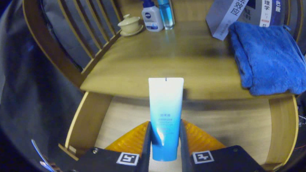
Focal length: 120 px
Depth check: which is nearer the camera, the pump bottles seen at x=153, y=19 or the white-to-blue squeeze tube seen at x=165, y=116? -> The white-to-blue squeeze tube
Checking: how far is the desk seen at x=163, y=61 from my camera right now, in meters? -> Roughly 0.268 m
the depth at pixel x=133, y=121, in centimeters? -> Roughly 31.4 cm
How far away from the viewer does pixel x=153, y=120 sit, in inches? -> Roughly 5.0 in
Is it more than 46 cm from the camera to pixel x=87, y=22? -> No
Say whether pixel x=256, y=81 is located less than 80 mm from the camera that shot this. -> No
